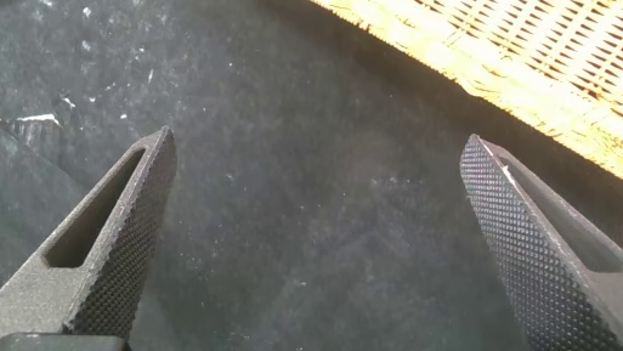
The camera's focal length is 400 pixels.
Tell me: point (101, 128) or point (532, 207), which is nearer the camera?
point (532, 207)
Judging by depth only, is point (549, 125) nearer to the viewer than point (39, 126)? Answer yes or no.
yes
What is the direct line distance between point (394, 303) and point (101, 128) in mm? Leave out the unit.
268
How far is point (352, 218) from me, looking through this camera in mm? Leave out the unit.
280
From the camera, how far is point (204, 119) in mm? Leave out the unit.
302
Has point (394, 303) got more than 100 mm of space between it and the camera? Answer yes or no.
yes
